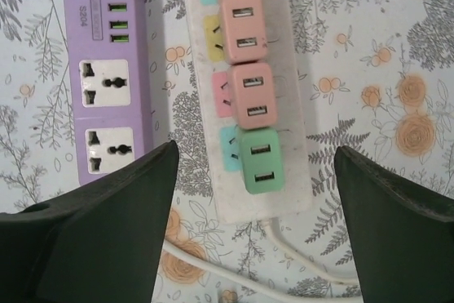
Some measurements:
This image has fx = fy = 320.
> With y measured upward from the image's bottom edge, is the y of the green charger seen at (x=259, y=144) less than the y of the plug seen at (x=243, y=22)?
yes
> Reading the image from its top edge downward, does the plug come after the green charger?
no
